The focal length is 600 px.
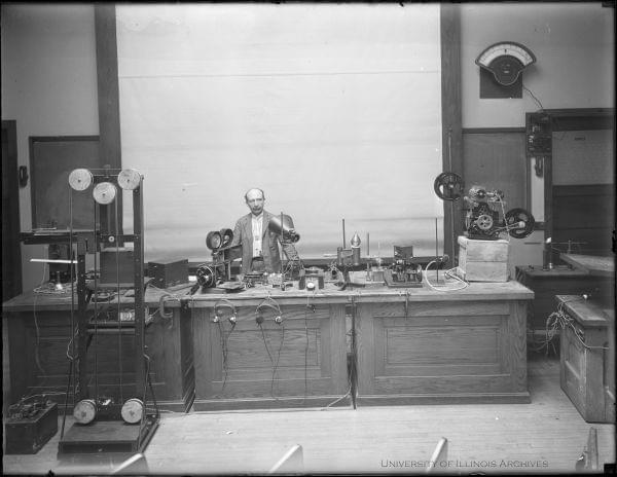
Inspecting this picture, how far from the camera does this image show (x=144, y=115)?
684 cm

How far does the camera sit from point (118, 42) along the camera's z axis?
6754mm

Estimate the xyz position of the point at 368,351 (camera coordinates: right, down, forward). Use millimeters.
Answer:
(475, 889, 4742)

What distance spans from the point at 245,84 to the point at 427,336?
3658 mm

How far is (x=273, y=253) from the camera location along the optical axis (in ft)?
20.2

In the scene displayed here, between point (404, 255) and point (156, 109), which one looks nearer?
point (404, 255)

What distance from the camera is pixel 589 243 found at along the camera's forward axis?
679 cm

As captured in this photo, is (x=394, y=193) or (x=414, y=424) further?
(x=394, y=193)

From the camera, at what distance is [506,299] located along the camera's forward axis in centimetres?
466

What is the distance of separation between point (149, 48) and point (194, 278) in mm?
2835

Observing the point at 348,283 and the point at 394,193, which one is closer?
the point at 348,283

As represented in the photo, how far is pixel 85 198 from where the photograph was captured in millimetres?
7133

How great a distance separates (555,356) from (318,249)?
109 inches

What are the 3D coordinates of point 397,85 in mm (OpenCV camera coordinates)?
(1007, -1728, 6797)

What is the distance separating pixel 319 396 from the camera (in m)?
4.77

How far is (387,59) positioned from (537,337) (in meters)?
3.42

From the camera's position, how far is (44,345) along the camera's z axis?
4766 mm

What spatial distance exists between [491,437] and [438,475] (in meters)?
2.06

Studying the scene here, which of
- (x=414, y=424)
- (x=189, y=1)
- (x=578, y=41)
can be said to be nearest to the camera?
(x=189, y=1)

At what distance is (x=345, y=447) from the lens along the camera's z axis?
411 cm

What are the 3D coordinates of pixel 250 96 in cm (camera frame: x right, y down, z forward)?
(-66, -162, 682)

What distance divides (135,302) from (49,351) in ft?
3.64

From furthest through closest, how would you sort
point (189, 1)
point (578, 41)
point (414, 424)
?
point (578, 41), point (414, 424), point (189, 1)
